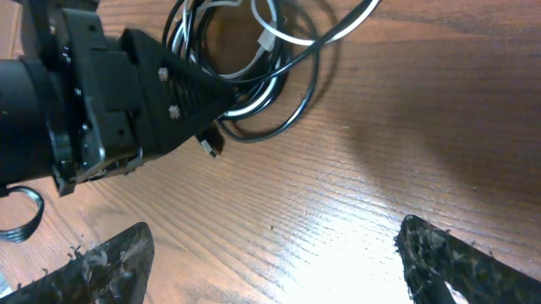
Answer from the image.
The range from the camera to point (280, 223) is 18.9 cm.
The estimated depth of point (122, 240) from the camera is 8.0 cm.
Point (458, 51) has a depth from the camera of 13.6 cm.
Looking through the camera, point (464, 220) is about 13.1 cm away.
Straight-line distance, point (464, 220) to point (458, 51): 8.4 cm.
